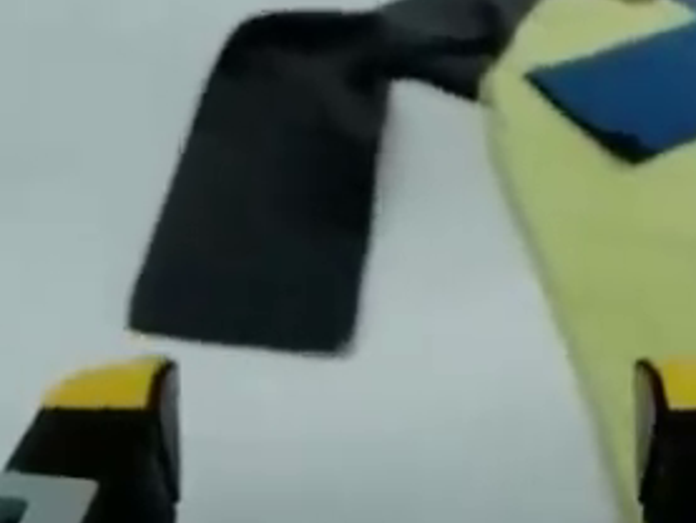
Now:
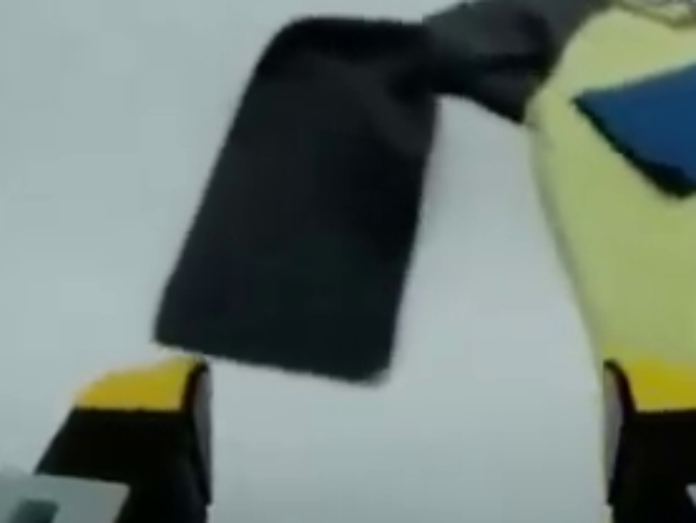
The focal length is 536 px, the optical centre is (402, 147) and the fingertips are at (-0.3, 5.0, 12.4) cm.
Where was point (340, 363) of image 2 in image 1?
[306, 337]
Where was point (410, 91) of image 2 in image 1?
[365, 80]
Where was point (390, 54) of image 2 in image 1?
[346, 45]
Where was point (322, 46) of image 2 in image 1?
[281, 41]
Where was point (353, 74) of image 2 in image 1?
[310, 66]
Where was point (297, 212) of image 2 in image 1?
[259, 200]
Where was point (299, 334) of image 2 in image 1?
[266, 314]
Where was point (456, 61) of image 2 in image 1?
[409, 46]
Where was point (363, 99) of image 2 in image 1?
[319, 90]
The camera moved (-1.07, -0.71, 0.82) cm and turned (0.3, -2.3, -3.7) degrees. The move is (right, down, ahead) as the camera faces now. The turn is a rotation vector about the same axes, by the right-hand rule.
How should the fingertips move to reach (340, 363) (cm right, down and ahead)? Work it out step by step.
In image 1: (306, 337)
Lens distortion: too large to triangulate
Estimated depth ~ 18.0 cm
Right of the camera ~ -2.2 cm
Down from the camera ~ 7.7 cm
From the fingertips = (right, down, depth) - fingertips = (-2.2, 7.7, 18.0) - (-0.3, 5.0, 12.4) = (-1.9, 2.7, 5.6) cm
Between the fingers? no
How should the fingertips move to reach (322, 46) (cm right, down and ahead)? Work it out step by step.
In image 1: (281, 41)
Lens distortion: too large to triangulate
Estimated depth ~ 28.1 cm
Right of the camera = (x - centre x) * depth / focal length = (322 - 402) * 28.1 / 536 = -4.2 cm
Down from the camera = (y - centre y) * depth / focal length = (46 - 147) * 28.1 / 536 = -5.3 cm
From the fingertips = (right, down, depth) - fingertips = (-4.2, -5.3, 28.1) - (-0.3, 5.0, 12.4) = (-3.9, -10.3, 15.7) cm
Between the fingers? no
